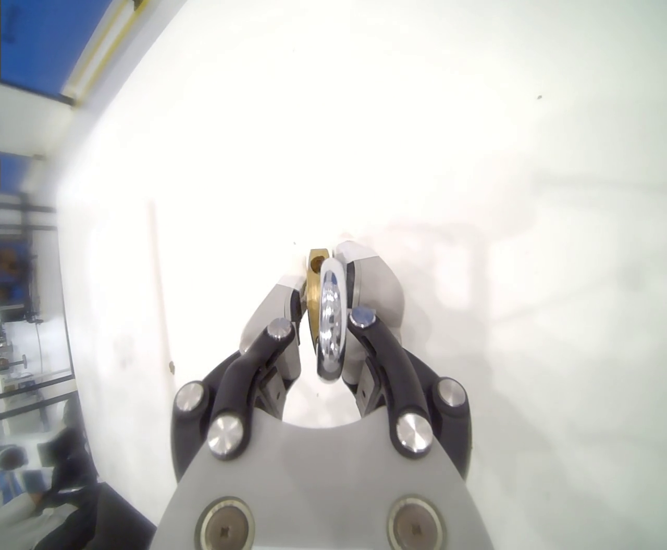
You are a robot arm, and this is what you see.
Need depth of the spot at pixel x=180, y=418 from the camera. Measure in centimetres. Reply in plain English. From the viewpoint of this photo, the spot at pixel x=180, y=418 is 6.7cm away.
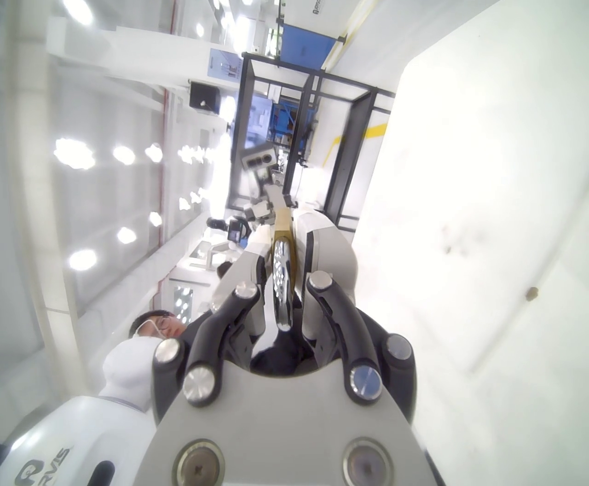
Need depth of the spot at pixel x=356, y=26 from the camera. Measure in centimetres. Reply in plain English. From the viewpoint of this photo, the spot at pixel x=356, y=26 is 263.5cm away.
